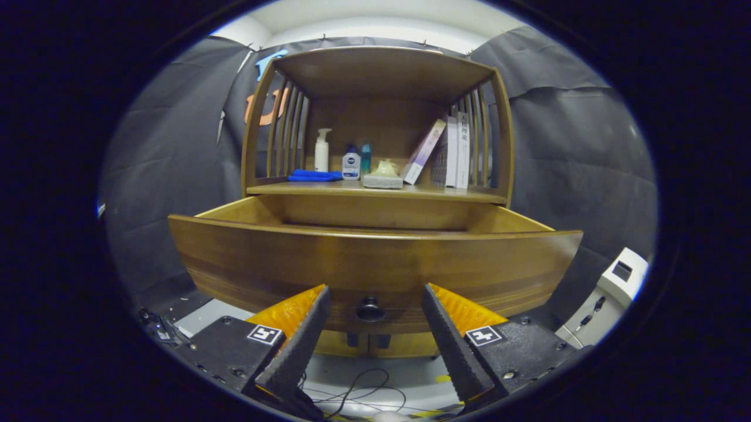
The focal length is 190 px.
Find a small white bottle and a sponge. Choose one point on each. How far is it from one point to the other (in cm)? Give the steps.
Small white bottle: pixel (321, 145), depth ≈ 54.6 cm
Sponge: pixel (379, 182), depth ≈ 33.5 cm
Difference across the image ≈ 26.2 cm
Depth difference = 54.6 − 33.5 = 21.1 cm
Straight-line distance = √(difference across the image² + depth difference²) = √(26.2² + 21.1²) = 33.6 cm
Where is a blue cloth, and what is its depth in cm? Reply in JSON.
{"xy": [301, 174], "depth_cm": 50.3}
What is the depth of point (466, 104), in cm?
45.0
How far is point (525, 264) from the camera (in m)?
0.149
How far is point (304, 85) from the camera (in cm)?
42.6
